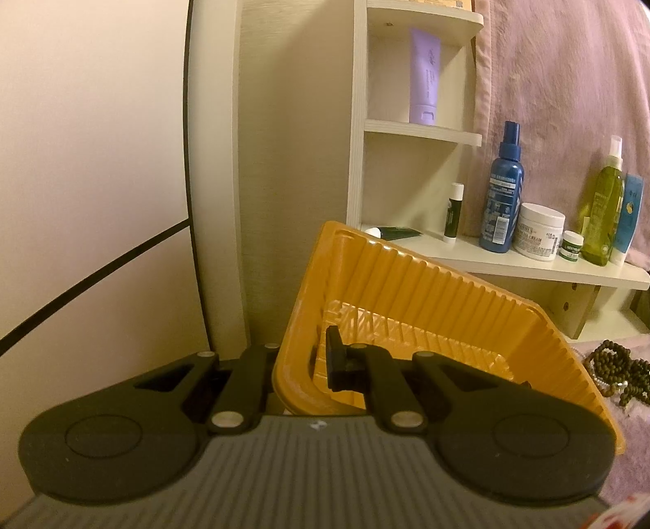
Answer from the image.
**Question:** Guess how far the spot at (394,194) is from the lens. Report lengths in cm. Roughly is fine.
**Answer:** Around 38 centimeters.

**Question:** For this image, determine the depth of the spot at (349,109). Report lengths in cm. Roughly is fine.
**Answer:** It's 34 centimeters away.

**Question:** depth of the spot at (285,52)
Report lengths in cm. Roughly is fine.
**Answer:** About 32 centimeters.

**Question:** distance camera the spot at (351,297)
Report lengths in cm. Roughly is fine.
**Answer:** Depth: 28 centimeters.

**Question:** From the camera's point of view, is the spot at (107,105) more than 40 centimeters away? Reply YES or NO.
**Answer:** NO

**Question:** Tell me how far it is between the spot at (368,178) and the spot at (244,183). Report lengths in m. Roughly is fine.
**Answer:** Straight line: 0.17 meters.

